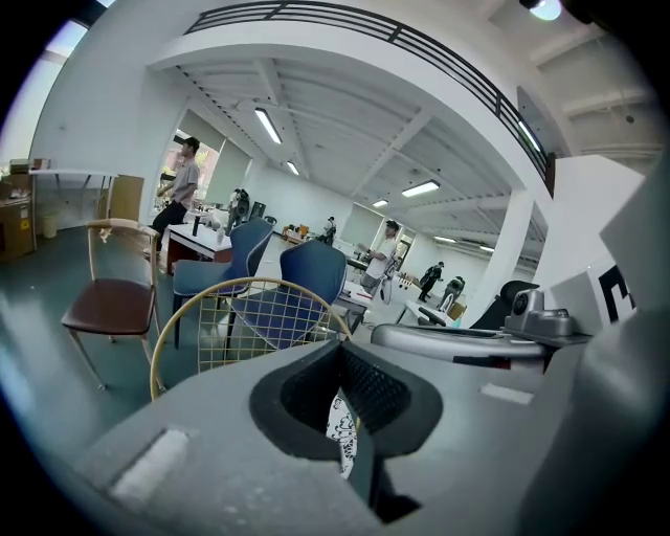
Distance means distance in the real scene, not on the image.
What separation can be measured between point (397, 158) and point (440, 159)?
76.8 cm

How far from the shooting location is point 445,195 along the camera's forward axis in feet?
9.053

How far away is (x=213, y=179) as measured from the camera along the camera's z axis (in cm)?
340.6

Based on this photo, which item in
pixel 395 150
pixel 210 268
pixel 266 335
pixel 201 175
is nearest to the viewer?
pixel 266 335

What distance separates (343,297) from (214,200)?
4993 mm

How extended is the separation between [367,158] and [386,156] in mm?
703

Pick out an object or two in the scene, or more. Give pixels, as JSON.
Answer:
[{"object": "patterned cushion", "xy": [340, 426]}]

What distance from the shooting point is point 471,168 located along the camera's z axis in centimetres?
159.5

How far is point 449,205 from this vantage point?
9.700 ft

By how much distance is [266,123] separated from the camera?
1.997 metres

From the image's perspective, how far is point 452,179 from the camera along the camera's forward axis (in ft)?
6.987

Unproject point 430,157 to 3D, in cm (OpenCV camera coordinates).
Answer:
(142.3, -161.6, 191.8)

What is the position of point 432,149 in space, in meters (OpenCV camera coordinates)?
(1.344, -1.610, 1.719)

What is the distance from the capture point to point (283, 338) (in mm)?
641

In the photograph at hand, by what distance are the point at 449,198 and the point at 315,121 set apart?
9.864ft

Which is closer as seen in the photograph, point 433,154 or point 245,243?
point 245,243

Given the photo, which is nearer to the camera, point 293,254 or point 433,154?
point 293,254

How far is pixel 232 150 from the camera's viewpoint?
3480 millimetres
